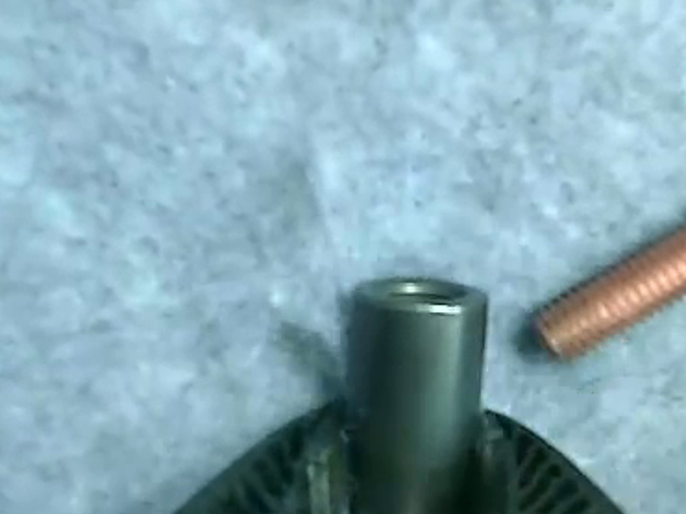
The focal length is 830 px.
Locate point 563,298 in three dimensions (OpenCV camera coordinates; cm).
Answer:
(3.1, 0.6, 11.3)

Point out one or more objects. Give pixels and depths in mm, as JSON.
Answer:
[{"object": "dark sleeve", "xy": [416, 359], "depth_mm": 102}]

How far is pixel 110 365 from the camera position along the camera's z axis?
4.65 inches

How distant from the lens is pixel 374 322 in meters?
0.104

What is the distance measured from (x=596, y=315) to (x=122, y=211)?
0.064 m

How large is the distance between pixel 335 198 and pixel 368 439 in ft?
0.105

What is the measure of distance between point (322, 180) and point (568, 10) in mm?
39

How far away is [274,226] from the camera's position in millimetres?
114

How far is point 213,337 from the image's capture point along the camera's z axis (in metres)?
0.117

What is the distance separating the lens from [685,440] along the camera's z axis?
120mm

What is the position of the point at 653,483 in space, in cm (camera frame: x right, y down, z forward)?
(4.7, 3.4, 12.1)

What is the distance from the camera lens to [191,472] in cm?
12.2

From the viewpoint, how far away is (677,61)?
0.109 m

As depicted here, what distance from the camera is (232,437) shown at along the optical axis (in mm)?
120

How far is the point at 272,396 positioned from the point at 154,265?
0.079 ft
